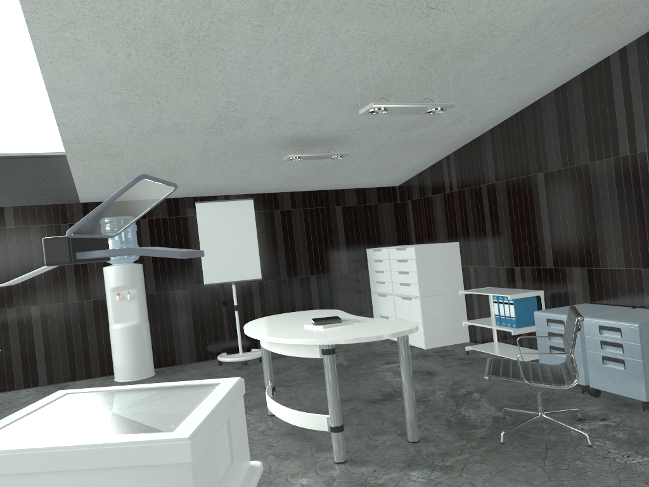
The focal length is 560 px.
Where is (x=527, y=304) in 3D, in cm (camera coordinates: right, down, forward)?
(190, 56, 524)

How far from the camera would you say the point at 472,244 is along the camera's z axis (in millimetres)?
6260

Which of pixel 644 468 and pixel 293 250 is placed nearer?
pixel 644 468

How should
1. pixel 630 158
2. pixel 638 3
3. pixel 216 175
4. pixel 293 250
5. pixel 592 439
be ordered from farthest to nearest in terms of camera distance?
1. pixel 293 250
2. pixel 216 175
3. pixel 630 158
4. pixel 638 3
5. pixel 592 439

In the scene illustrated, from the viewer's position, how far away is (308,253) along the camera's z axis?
7250mm

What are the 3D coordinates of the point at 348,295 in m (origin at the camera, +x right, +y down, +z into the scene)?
(0.31, 0.69, 7.42)

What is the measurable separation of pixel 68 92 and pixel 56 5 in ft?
3.22

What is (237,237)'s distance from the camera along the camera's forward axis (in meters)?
6.52

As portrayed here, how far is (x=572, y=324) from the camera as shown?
131 inches

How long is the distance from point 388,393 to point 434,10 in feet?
9.72

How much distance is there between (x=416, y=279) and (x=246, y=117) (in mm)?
2804

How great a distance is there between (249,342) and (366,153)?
108 inches

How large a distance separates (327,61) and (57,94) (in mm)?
1809

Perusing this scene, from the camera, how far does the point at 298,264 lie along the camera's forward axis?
23.6 ft

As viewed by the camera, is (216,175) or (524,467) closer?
(524,467)

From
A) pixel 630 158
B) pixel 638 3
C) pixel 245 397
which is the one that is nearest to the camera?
pixel 638 3

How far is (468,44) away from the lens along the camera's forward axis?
3.87 metres

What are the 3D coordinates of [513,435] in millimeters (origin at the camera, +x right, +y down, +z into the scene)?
(1179, 1199, 3514)

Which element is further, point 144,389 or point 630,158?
point 630,158

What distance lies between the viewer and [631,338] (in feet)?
12.3

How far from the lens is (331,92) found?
4.33 m

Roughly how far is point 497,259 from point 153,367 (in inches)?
154

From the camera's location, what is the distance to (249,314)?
696 centimetres
